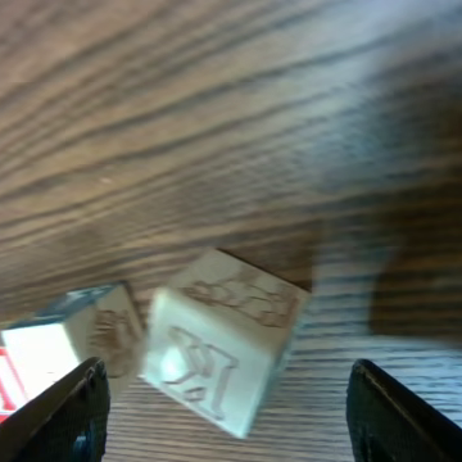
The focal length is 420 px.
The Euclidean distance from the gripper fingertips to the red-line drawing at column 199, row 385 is 0.7 centimetres.
